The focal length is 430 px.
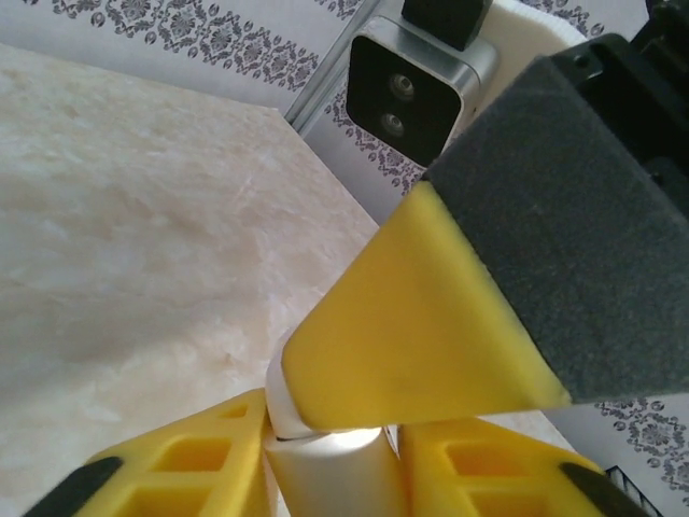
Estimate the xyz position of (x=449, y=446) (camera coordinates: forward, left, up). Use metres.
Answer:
(0.067, -0.018, -0.030)

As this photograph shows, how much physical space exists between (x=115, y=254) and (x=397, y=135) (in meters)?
0.226

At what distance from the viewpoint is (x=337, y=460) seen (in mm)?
69

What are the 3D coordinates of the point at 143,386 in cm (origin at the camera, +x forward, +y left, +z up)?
(24.0, 11.0, -7.1)

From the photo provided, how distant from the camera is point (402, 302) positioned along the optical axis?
6.0 centimetres

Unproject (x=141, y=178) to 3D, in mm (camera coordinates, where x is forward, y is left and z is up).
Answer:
(361, 168, 72)

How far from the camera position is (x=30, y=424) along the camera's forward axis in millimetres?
194

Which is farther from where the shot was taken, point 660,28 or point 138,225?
point 138,225

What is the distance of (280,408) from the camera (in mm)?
72

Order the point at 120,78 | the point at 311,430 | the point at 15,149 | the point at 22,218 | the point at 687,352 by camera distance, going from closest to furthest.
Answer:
1. the point at 687,352
2. the point at 311,430
3. the point at 22,218
4. the point at 15,149
5. the point at 120,78

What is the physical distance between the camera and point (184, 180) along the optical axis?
400 millimetres

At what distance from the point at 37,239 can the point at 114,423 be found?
12.7cm

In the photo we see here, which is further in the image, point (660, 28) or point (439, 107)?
point (439, 107)

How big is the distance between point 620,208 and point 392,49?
9.2 cm

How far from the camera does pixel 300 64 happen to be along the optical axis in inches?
26.07

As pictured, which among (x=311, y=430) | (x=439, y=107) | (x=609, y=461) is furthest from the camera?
(x=609, y=461)

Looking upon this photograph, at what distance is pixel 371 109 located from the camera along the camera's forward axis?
0.489 ft

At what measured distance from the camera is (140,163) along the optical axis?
1.227 feet

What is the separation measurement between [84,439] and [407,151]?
0.201 meters

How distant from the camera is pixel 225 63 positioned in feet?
1.847

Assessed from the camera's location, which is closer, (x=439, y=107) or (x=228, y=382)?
(x=439, y=107)

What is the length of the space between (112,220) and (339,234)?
278 mm

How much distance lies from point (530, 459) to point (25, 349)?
0.241 meters
